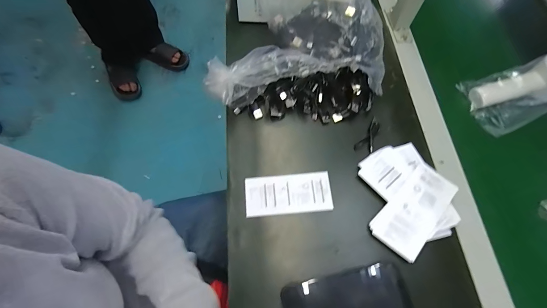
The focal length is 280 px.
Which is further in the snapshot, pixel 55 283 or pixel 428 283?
pixel 428 283

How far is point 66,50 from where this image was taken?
1.402 metres

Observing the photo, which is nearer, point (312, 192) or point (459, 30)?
point (312, 192)

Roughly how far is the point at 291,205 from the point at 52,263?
0.269 metres

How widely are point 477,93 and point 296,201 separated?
13.69 inches

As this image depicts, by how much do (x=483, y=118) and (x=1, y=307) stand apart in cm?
59.6

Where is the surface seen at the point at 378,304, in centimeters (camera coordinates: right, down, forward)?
(12.4, 17.8, 33.6)

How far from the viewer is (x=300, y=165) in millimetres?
422

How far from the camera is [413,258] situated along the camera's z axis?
13.80 inches

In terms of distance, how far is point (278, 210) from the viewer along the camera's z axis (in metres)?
0.393

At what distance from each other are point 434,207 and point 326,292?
17.8cm

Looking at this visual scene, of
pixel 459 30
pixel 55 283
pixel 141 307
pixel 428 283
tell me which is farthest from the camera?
pixel 459 30

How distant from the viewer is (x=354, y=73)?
0.434 meters

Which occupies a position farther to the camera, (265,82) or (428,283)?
(265,82)

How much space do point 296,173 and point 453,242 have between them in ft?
0.736

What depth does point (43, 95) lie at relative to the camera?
1.424 m

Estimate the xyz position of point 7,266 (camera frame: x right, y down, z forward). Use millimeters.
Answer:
(-154, 65, 164)

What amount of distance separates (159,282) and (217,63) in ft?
0.943

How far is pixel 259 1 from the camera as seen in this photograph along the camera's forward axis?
0.473 m

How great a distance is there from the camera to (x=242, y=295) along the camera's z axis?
1.156 ft

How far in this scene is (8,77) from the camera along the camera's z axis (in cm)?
140.5

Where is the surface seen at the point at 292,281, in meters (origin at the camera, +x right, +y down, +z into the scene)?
(0.023, 0.161, 0.357)

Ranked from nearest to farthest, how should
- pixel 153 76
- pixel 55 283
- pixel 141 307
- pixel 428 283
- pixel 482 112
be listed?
1. pixel 55 283
2. pixel 428 283
3. pixel 141 307
4. pixel 482 112
5. pixel 153 76
